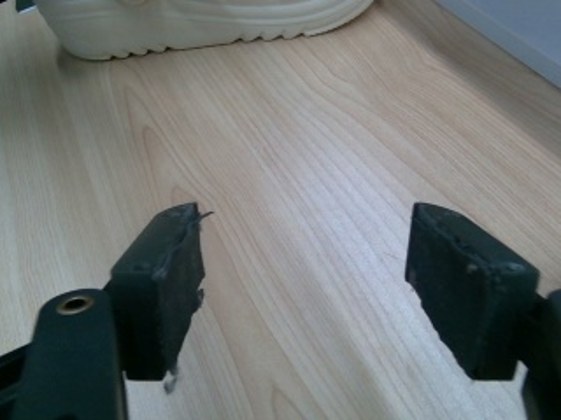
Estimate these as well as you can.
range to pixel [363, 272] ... 7 inches
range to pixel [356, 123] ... 9 inches
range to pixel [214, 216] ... 9 inches
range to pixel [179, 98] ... 11 inches
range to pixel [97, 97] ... 11 inches
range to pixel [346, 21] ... 11 inches
